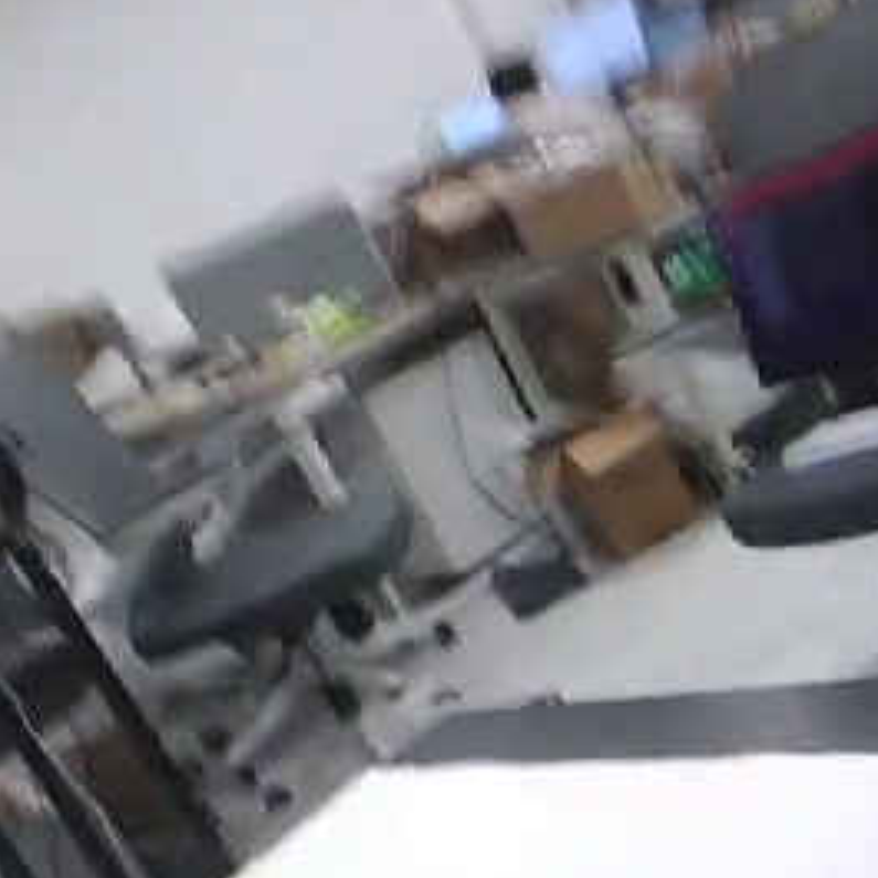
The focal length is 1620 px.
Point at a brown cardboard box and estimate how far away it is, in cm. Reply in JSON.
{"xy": [624, 488], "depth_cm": 375.9}
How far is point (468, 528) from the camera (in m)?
4.019
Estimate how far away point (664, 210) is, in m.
3.725
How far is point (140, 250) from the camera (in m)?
4.309
